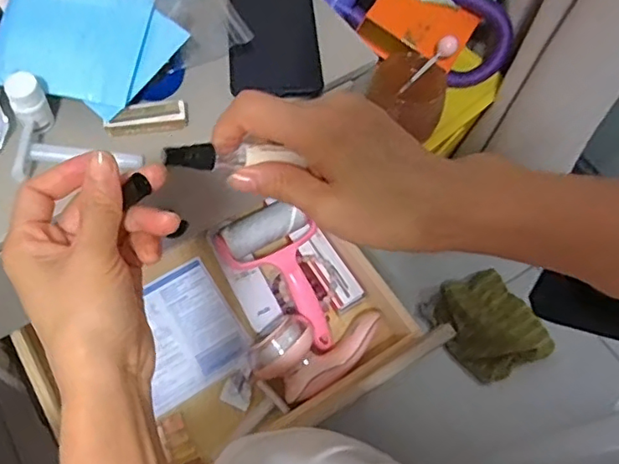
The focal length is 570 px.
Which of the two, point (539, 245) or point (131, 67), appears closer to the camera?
point (539, 245)

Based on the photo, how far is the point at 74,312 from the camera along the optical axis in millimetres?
249

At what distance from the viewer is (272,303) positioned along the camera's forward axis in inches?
26.59

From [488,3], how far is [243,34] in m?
0.38

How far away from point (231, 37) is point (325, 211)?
0.29 meters

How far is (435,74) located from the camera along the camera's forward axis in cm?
69.1

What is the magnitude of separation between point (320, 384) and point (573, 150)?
483 mm

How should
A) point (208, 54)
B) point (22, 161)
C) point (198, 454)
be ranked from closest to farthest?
point (22, 161), point (208, 54), point (198, 454)

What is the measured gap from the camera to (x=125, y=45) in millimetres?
442

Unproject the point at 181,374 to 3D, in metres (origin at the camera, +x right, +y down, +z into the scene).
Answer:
(-0.146, 0.163, 0.643)

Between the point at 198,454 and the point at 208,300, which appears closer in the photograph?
the point at 198,454

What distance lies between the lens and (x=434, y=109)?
68.4 cm

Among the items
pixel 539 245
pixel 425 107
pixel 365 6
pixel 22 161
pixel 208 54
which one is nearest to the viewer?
pixel 539 245

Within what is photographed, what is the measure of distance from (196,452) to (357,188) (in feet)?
1.47

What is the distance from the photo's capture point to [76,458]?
0.780 ft

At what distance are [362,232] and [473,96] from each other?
1.853 ft

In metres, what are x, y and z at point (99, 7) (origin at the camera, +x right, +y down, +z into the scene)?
(-0.170, -0.182, 0.444)

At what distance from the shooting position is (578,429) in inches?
41.85

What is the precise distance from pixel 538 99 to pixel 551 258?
1.882 ft

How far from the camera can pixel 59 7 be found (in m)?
0.44

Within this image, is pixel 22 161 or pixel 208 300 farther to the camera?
pixel 208 300

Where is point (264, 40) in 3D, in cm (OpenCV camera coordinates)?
(-4.1, -17.1, 51.1)

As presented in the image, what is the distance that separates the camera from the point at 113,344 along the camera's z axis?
24.7cm
